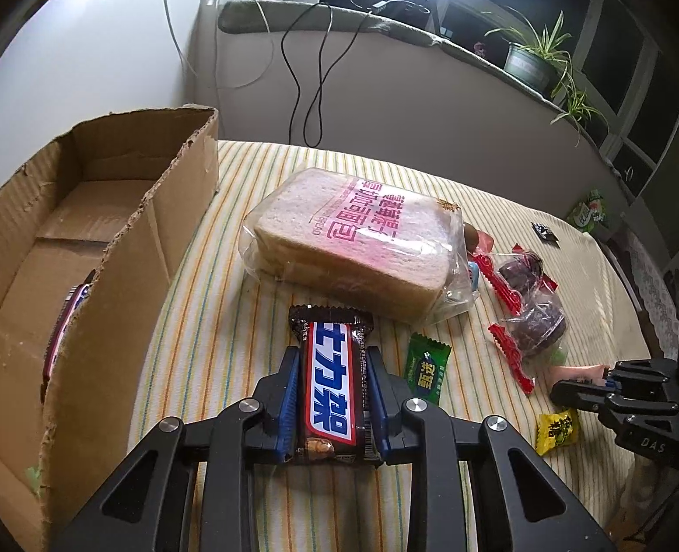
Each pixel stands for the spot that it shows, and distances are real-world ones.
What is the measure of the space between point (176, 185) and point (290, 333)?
0.09 meters

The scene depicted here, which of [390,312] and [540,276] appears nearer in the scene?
[390,312]

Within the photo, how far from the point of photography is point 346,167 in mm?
239

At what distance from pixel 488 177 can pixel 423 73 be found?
335 millimetres

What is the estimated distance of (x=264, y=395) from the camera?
84 mm

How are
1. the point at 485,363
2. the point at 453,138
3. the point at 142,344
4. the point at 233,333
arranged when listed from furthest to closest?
the point at 453,138 > the point at 485,363 > the point at 233,333 > the point at 142,344

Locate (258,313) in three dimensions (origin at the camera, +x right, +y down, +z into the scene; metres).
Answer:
(-0.041, 0.019, 0.132)

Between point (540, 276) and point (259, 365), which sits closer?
point (259, 365)

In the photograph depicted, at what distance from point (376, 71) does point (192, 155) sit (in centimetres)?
48.3

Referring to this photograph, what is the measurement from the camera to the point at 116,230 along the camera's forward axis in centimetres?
13.2

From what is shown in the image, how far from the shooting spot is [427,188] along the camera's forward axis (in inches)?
10.06

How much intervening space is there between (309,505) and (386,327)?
0.10m

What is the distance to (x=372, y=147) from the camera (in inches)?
21.85

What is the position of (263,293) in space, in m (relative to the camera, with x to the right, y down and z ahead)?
(-0.041, 0.009, 0.140)

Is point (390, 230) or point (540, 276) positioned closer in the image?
point (390, 230)

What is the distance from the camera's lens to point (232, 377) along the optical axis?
0.11m

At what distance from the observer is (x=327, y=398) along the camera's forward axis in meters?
0.09

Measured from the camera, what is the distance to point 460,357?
0.465 ft

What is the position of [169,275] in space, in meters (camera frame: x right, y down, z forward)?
(-0.088, -0.001, 0.119)

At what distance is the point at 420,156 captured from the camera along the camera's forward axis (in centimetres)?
57.2

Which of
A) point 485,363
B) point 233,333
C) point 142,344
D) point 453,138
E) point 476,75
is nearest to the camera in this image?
point 142,344

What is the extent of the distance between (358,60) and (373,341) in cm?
52.4

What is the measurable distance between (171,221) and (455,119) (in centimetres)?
61.1
